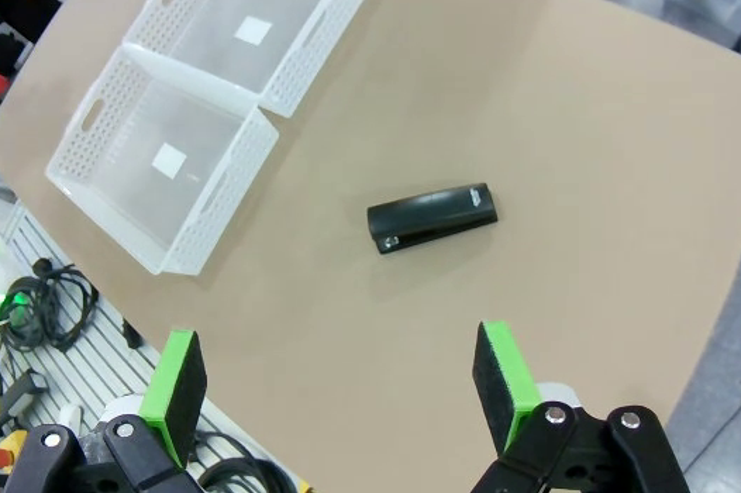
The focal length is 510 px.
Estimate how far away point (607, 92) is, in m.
0.46
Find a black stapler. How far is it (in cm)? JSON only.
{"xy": [402, 224], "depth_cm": 45.5}
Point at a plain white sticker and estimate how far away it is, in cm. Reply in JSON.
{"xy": [254, 28], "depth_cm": 66.7}
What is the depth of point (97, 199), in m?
0.66
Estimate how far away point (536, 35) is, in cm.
50.6
